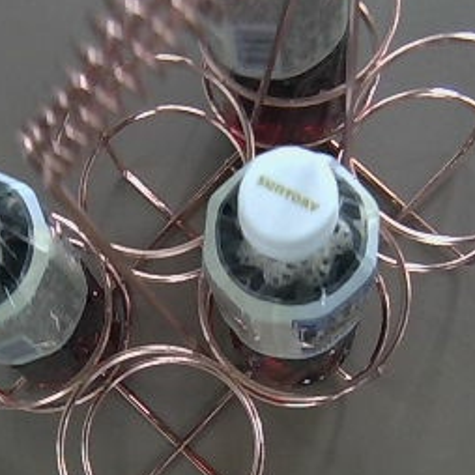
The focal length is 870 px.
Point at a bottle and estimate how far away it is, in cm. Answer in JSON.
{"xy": [290, 223], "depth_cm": 26.3}
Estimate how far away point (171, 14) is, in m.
0.163
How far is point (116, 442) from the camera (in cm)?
47.7
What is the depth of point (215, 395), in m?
0.473
